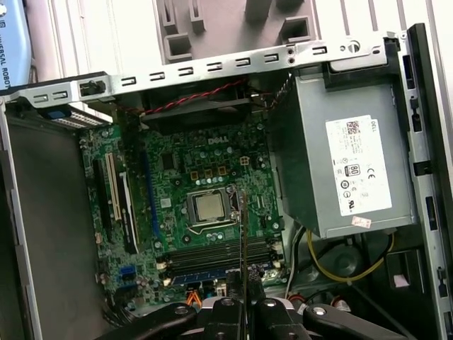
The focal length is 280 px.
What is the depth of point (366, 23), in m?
0.38
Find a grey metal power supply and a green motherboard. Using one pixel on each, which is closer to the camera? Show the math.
Grey metal power supply: at (343, 173), depth ≈ 22.7 cm
Green motherboard: at (164, 193), depth ≈ 36.9 cm
Depths: 22.7 < 36.9
Answer: grey metal power supply
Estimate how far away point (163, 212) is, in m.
0.37
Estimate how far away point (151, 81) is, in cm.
21.1
